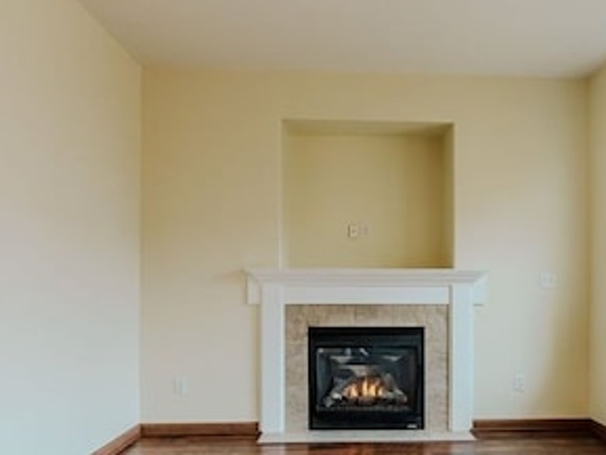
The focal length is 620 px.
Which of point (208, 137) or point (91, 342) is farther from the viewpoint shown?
point (208, 137)

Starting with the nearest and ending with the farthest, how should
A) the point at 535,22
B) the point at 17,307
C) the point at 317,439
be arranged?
1. the point at 17,307
2. the point at 535,22
3. the point at 317,439

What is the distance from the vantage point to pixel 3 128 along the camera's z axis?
2913 mm

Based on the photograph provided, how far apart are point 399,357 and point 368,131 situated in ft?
5.65

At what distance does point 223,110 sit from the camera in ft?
15.1

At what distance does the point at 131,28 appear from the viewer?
3.97 meters

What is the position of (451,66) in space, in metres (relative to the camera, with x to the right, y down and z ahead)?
(1.04, -1.09, 4.29)

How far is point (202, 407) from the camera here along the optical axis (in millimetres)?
4412

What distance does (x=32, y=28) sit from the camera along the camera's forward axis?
3.20 m

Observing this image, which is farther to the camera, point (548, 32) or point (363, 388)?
point (363, 388)

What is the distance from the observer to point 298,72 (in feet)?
15.0

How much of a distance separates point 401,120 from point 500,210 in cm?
96

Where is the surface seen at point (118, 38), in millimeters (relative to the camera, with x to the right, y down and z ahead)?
(-1087, -1124, 4161)

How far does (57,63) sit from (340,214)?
7.25 ft

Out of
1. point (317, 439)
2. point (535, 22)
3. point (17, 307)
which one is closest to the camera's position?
point (17, 307)

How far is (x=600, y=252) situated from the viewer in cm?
415

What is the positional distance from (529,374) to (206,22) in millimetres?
3144

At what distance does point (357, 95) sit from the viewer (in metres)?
4.52

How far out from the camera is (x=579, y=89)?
4.46 m

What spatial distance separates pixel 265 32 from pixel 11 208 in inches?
69.8

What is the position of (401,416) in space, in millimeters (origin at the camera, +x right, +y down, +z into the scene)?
(727, 1381, 4353)

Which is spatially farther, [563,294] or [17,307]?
[563,294]

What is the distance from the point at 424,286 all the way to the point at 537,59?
1.70m
